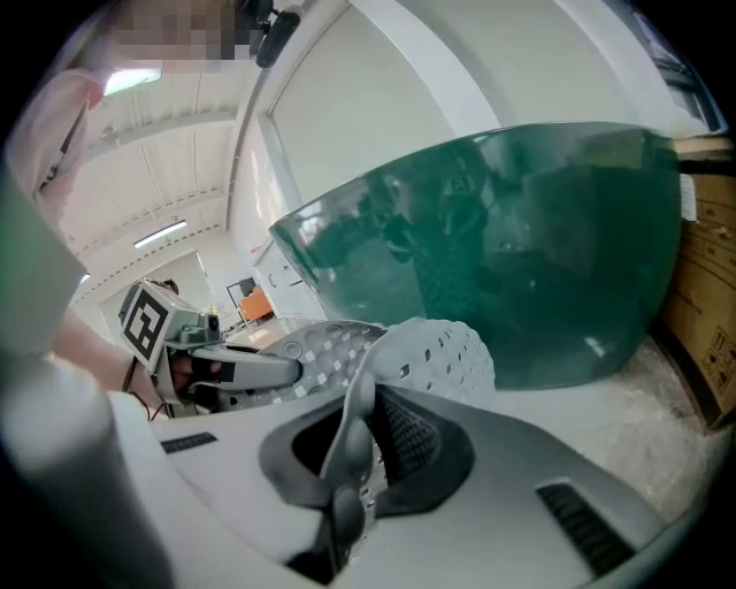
Query: For this image, determine the depth of the point at <337, 299>. Reply in plain English.
Result: 473 mm.
Query: Please report the distance between the lens and the point at <225, 257>. Reply in plain English.
Result: Approximately 3986 mm.
Query: Give me the range from the camera to the point at <238, 224>. Reply in plain English.
Result: It's 3073 mm away.
Query: What depth does the camera see the point at <312, 350> at? Reply in plain English.
Result: Close to 174 mm.
Query: What's the camera depth reading for the point at <345, 150>? Reply in plain English.
Result: Maybe 1074 mm.
